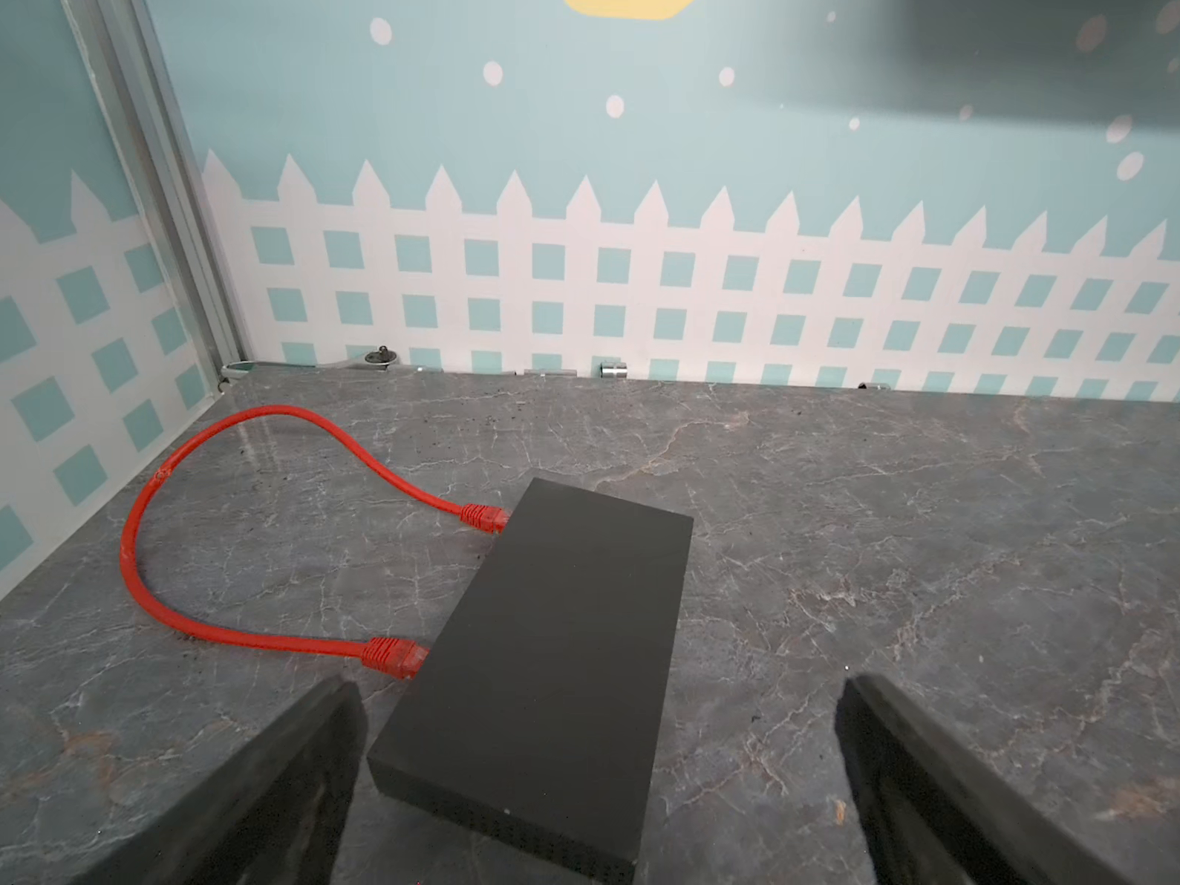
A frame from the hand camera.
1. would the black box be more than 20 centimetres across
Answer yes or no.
No.
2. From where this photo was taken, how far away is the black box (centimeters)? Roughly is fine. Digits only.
19
